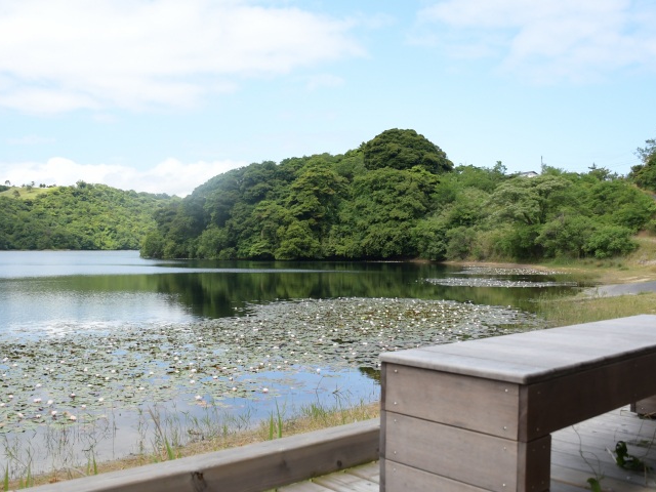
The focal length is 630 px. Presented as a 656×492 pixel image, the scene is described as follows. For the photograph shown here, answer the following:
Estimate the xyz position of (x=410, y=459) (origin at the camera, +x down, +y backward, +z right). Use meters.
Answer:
(0.89, -2.63, 0.35)

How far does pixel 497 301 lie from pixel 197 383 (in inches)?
552

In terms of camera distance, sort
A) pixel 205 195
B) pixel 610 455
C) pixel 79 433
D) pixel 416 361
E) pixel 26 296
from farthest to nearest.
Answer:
pixel 205 195
pixel 26 296
pixel 79 433
pixel 610 455
pixel 416 361

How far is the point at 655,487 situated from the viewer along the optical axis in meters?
3.18

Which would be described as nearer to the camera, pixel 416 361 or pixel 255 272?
pixel 416 361

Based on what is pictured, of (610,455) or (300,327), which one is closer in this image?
(610,455)

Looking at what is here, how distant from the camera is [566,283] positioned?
28.4 metres

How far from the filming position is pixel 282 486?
325 cm

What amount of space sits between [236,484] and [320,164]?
63671mm

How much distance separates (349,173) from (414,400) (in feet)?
216

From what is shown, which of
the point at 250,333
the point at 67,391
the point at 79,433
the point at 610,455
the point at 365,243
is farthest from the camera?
the point at 365,243

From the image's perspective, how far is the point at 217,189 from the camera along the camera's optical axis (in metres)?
69.5

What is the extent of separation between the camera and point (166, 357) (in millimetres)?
11500

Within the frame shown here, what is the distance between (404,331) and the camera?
14206mm

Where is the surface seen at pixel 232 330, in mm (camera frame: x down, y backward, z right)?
(1981, -14821, -2244)

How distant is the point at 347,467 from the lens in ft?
11.6

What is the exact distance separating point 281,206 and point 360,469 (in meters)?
60.4

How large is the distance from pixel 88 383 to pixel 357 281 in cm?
2363

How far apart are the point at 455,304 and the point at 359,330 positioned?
20.3ft

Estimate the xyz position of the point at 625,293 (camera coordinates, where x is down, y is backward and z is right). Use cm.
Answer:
(154, -2010, 960)

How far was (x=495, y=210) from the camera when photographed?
49491 mm

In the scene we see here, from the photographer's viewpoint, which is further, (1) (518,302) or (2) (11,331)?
(1) (518,302)

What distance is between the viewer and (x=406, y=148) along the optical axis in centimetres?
6720
